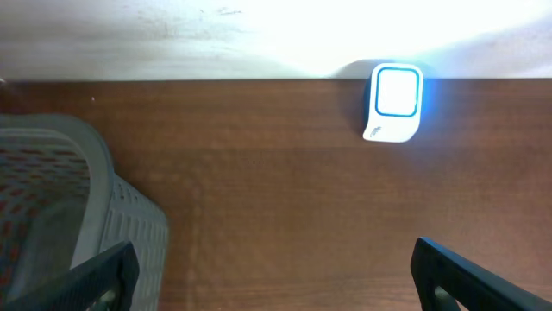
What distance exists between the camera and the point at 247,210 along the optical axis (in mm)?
507

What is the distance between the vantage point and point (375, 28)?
465 mm

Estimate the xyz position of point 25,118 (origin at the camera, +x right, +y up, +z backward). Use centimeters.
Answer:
(-22.9, 3.4, -25.2)

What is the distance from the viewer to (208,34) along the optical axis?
0.480m

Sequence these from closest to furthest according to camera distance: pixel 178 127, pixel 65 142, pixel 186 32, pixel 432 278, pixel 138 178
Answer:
1. pixel 432 278
2. pixel 65 142
3. pixel 186 32
4. pixel 138 178
5. pixel 178 127

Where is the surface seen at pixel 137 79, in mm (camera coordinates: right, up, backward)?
(-300, 166, -599)

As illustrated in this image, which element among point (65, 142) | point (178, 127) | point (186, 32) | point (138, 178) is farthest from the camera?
point (178, 127)

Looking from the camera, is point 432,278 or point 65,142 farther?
point 65,142

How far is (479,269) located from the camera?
7.2 centimetres

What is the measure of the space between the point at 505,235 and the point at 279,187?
40.9 centimetres

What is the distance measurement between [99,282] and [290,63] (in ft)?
1.737

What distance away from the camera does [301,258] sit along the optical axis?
0.480m

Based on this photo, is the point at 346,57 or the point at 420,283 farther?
the point at 346,57

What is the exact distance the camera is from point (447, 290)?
0.250 ft

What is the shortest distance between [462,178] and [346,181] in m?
0.221

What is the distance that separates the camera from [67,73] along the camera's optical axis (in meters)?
0.580

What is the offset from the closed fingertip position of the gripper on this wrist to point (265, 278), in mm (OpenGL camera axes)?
(-19, -172, -375)

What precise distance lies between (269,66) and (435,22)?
0.974 ft

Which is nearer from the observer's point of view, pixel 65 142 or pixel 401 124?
pixel 65 142

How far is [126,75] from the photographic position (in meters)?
0.587

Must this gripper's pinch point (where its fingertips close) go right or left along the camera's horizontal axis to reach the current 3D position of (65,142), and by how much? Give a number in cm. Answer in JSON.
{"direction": "left", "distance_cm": 19.7}

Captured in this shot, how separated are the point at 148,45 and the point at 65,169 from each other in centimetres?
27.0

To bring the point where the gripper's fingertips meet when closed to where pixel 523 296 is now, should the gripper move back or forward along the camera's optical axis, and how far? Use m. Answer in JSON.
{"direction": "back", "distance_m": 0.034}

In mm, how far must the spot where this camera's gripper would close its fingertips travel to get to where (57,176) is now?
411

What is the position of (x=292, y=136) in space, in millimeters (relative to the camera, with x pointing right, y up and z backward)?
(31, 39, -554)

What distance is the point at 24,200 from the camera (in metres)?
0.439

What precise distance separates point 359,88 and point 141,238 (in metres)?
0.485
